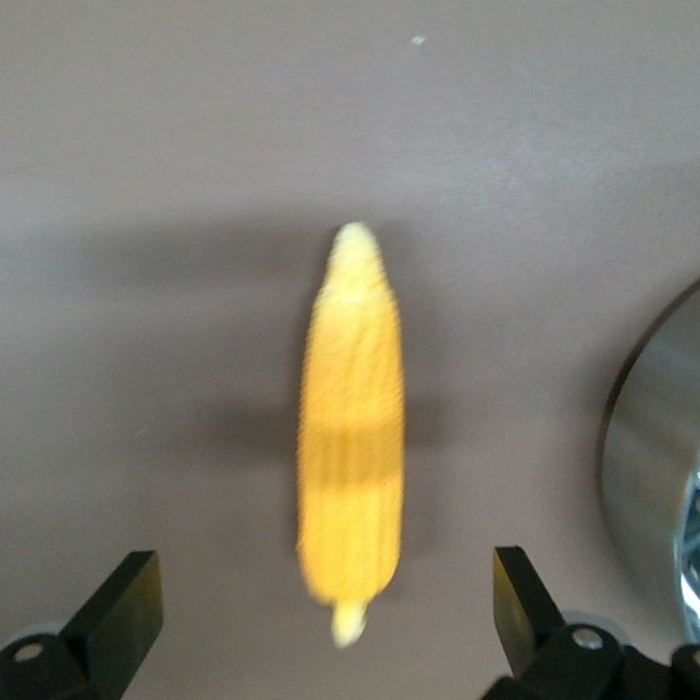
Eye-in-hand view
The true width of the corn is 4.7 centimetres.
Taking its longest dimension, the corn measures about 21.0 centimetres.
